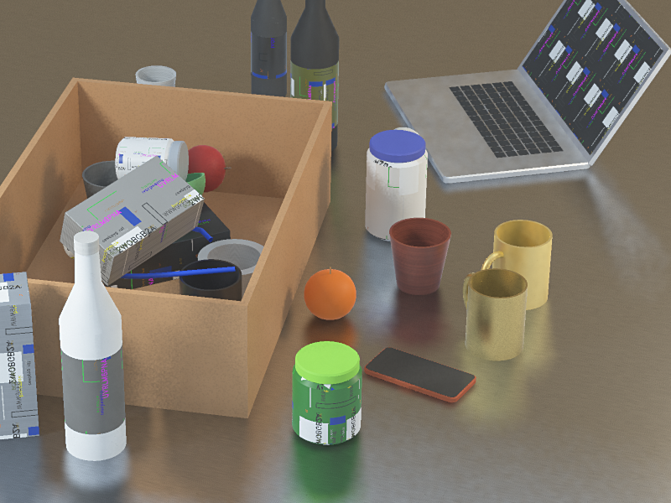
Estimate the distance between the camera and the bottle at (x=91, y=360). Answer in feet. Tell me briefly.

Depth: 8.6 feet.

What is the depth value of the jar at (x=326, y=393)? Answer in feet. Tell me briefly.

I'd estimate 8.9 feet.

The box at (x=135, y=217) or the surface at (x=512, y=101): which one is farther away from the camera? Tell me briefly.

It would be the surface at (x=512, y=101).

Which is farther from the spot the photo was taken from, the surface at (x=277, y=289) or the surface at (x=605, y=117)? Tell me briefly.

The surface at (x=605, y=117), by depth.

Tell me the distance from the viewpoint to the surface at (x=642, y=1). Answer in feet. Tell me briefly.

Looks like 13.1 feet.

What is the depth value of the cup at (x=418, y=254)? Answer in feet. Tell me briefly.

About 9.9 feet from the camera.

